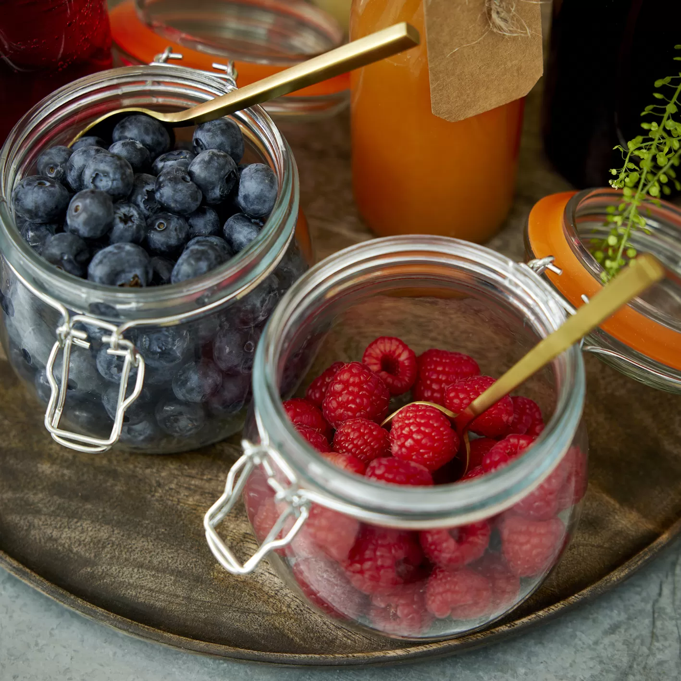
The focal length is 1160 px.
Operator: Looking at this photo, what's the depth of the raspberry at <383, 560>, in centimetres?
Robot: 34.3 centimetres
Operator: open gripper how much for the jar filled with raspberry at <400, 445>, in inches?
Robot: 4.2 inches
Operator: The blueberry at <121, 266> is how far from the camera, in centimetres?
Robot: 36.5 centimetres
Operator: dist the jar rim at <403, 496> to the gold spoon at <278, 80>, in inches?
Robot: 5.7 inches
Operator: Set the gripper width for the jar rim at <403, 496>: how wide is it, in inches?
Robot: 3.7 inches
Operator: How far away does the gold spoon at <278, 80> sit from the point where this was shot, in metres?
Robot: 0.374 metres
